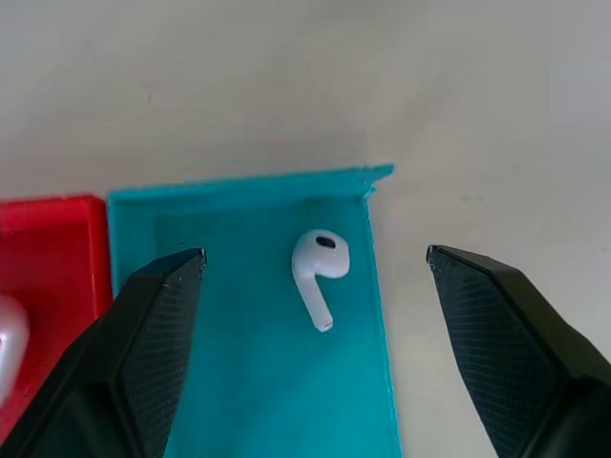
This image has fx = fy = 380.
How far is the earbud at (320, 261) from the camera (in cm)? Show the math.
Physical span ~ 2.6 cm
Opposite edges: (307, 310), (329, 231)
Span in pixels = sqrt((329 - 307)**2 + (310 - 231)**2) = 82 px
Distance = focal length * physical span / span in pixels = 380 * 2.6 / 82 = 12.0 cm
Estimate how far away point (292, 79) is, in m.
0.135
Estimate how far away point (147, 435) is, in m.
0.064
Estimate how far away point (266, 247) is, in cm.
12.3
